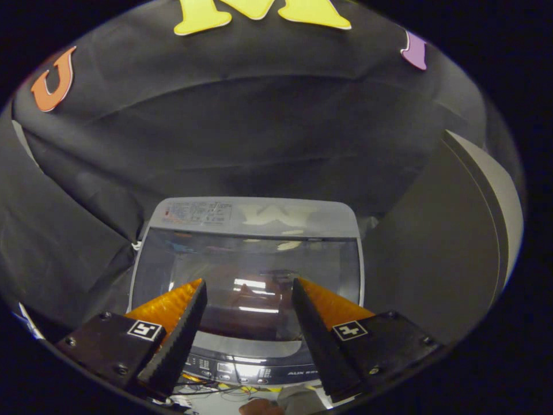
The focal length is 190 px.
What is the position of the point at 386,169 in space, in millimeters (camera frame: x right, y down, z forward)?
(279, -107, 394)

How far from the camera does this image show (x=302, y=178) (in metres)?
0.419

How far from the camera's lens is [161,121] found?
0.804ft

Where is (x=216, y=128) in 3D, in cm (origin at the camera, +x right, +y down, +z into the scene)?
(-10.0, -15.7, 28.2)

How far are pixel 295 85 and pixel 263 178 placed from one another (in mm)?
245

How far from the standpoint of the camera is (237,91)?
219mm

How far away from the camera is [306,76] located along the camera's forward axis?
200 millimetres

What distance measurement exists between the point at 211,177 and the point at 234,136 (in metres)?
0.139

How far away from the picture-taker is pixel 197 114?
0.249 meters

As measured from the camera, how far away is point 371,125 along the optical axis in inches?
11.09

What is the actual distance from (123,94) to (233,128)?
0.745ft

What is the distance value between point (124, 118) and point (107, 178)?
0.746 ft

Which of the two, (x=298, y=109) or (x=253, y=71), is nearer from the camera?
(x=253, y=71)

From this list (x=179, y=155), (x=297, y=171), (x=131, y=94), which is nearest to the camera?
(x=131, y=94)

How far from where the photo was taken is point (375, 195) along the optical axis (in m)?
0.475

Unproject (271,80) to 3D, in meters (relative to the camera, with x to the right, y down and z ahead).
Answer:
(0.001, -0.210, 0.206)

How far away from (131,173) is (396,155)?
644 mm

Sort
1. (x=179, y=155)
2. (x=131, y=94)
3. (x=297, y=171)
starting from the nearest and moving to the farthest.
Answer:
(x=131, y=94) < (x=179, y=155) < (x=297, y=171)

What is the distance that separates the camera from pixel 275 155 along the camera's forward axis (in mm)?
352

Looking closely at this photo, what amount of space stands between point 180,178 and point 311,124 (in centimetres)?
31.9

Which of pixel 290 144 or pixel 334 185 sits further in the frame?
pixel 334 185

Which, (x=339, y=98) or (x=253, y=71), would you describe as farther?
(x=339, y=98)

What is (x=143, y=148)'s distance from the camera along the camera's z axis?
0.296 m
